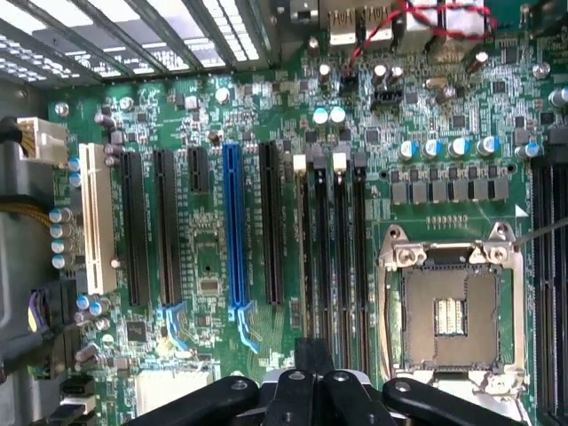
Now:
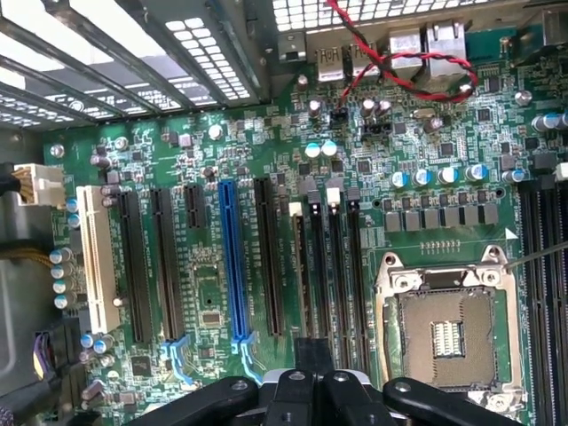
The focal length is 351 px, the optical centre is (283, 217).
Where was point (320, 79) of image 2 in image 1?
[332, 42]
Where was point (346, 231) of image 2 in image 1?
[351, 201]
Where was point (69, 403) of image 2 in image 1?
[62, 363]
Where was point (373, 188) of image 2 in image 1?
[380, 159]
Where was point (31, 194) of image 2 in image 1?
[33, 148]
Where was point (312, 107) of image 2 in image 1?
[322, 72]
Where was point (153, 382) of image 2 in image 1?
[148, 347]
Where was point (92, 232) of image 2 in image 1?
[93, 191]
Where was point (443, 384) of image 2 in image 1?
[443, 363]
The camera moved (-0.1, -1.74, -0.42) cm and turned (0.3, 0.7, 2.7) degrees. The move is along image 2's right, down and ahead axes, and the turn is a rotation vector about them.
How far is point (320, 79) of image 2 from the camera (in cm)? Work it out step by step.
In image 1: (332, 42)
Lens distortion: small
Without the rotation = (332, 42) rotated by (-0.3, -0.7, -2.7) degrees = (319, 43)
Disparity in y = 43 - 79 = -36 px
Pixels from centre = 43 - 217 = -174 px
Depth = (focal length * move down - pixels from centre * move ahead) / disparity = (351 * (-1.74) - (-174) * (-0.42)) / (-36) = (-610.74 - 73.08) / (-36) = -683.82 / (-36) = 19.0 cm
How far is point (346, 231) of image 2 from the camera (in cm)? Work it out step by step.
In image 1: (351, 201)
Lens distortion: small
Without the rotation = (351, 201) rotated by (-0.3, -0.7, -2.7) degrees = (346, 200)
Disparity in y = 200 - 231 = -31 px
Pixels from centre = 200 - 217 = -17 px
Depth = (focal length * move down - pixels from centre * move ahead) / disparity = (351 * (-1.74) - (-17) * (-0.42)) / (-31) = (-610.74 - 7.14) / (-31) = -617.88 / (-31) = 19.9 cm
